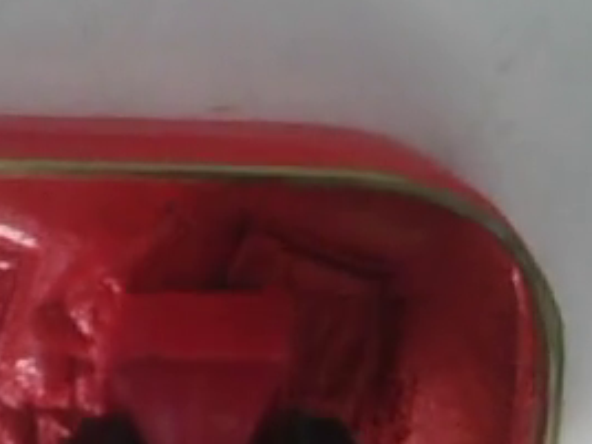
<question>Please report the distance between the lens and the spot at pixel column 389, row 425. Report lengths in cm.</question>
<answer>Roughly 14.4cm.</answer>
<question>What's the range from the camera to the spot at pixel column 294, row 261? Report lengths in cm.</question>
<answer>I'd estimate 13.8cm.</answer>
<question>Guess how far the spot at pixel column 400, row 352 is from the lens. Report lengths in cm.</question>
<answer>That's 14.2cm.</answer>
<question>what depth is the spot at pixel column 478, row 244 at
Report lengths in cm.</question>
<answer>I'd say 13.5cm.</answer>
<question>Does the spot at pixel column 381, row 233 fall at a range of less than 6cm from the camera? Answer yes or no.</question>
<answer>No.</answer>
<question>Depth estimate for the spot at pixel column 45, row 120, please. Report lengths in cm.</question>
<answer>Estimated at 13.4cm.</answer>
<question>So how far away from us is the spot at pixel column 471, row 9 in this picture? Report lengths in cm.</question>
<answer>Around 13.5cm.</answer>
